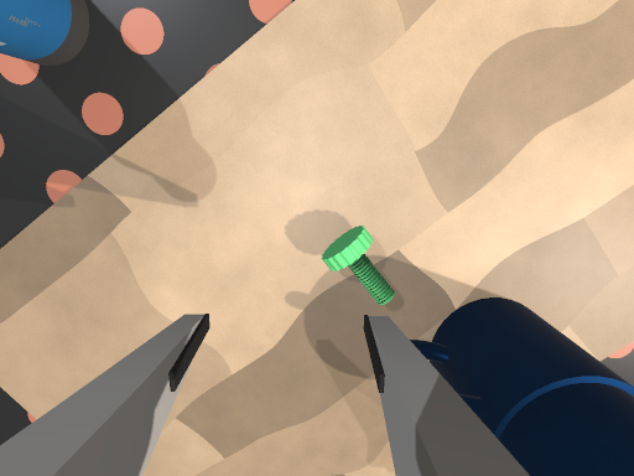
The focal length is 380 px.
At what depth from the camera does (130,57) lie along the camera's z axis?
196 millimetres

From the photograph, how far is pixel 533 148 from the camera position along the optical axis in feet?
0.69

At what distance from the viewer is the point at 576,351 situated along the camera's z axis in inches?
6.80

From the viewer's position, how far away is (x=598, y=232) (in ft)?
0.73

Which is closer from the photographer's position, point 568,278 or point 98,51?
point 98,51

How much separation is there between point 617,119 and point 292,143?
17.7cm

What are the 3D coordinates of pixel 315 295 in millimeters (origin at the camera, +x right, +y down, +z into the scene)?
(-1, 35, 228)

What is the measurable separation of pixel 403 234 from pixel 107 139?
17.2 centimetres

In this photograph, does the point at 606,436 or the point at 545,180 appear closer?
the point at 606,436

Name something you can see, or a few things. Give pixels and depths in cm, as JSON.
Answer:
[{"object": "mug", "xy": [524, 367], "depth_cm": 16.6}, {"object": "bolt", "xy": [362, 268], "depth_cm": 20.4}]

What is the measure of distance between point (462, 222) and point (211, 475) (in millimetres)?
234

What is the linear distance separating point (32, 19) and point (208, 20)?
0.07m

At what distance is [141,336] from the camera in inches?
9.15

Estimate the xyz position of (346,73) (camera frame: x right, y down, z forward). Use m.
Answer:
(0.015, -0.086, 0.199)

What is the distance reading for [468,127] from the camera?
20.6cm

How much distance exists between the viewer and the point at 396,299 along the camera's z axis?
230mm

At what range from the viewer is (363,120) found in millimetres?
205
